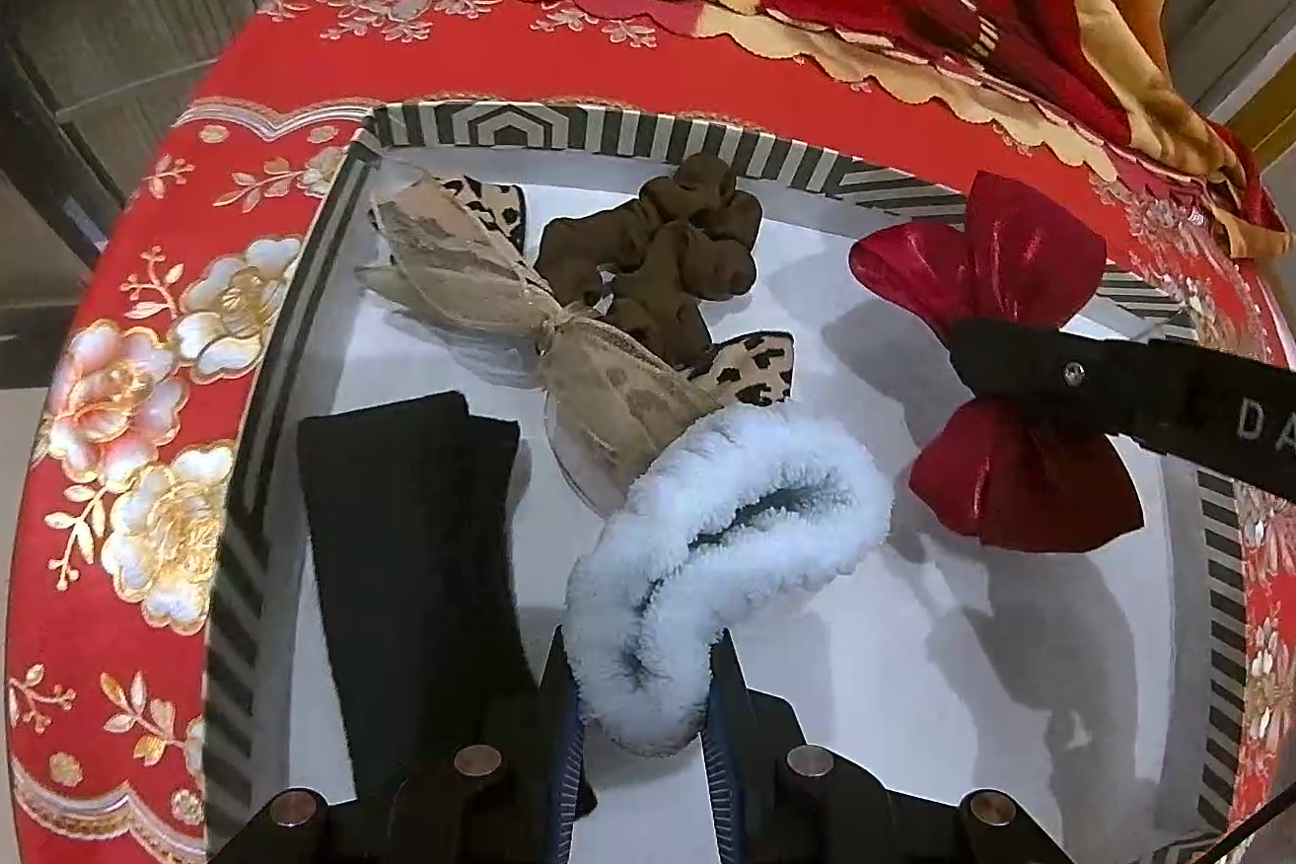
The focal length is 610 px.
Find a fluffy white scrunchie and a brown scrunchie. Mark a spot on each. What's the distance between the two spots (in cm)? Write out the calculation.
Fluffy white scrunchie: pixel (726, 540), depth ≈ 10.7 cm
Brown scrunchie: pixel (667, 254), depth ≈ 15.7 cm
Offset across the image ≈ 7.5 cm
Depth offset = 15.7 - 10.7 = 5.0 cm
Straight-line distance = √(offset across the image² + depth offset²) = √(7.5² + 5.0²) = 9.0 cm
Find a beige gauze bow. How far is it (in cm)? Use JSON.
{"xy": [489, 294], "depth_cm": 13.5}
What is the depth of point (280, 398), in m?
0.129
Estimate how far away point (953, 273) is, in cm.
13.6
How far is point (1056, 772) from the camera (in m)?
0.158
